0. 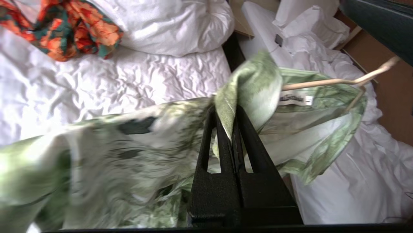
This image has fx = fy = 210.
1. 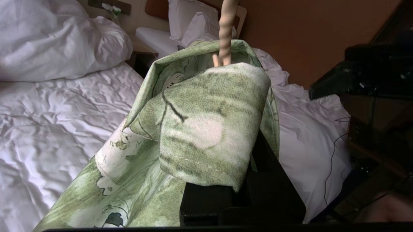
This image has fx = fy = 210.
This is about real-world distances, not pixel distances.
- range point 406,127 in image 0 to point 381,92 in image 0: 13.0 inches
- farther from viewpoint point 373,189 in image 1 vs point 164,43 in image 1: Point 164,43 in image 1
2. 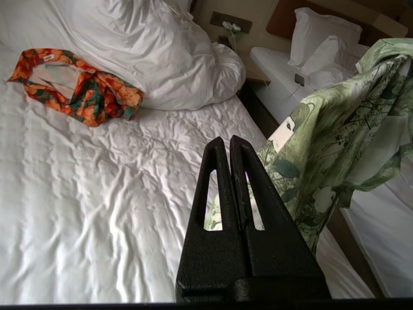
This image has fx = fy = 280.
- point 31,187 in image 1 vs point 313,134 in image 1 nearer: Point 31,187 in image 1
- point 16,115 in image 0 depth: 20.5 inches
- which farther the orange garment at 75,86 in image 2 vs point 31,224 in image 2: The orange garment at 75,86 in image 2
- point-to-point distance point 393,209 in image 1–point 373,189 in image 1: 4.6 inches
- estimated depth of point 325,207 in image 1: 45.3 inches
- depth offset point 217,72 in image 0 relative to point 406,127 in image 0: -24.5 inches
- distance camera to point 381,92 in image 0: 68.5 inches
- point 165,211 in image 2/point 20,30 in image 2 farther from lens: Point 20,30 in image 2
